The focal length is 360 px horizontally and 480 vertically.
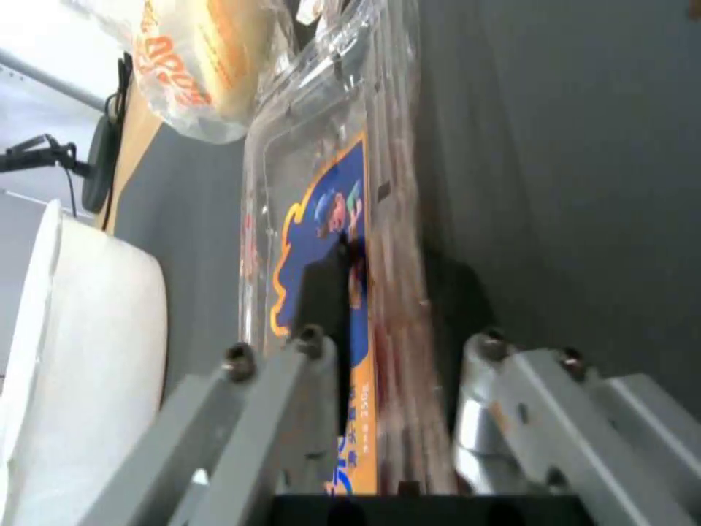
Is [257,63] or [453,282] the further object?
[257,63]

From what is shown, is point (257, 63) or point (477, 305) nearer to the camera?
point (477, 305)

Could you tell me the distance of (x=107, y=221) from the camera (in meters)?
0.608

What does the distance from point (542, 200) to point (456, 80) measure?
5.2 cm

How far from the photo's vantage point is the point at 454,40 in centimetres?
14.3

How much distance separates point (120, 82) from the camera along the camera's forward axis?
0.680m

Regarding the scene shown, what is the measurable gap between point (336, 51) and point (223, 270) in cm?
15.0

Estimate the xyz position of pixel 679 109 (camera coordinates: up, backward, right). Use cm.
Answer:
(3.0, -9.2, 8.4)

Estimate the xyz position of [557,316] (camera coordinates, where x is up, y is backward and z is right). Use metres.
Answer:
(-0.012, -0.104, 0.060)

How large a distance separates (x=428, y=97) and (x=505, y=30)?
3.2 cm

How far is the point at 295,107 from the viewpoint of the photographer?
0.613 ft

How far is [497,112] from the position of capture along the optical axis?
12.6cm

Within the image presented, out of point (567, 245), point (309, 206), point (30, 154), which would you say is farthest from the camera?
point (30, 154)

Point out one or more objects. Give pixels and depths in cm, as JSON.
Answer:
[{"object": "blue-and-yellow label", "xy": [316, 245], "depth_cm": 15.9}]

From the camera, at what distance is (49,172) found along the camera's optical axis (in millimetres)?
921

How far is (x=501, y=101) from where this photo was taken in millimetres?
126

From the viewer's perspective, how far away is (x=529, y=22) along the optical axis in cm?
12.3
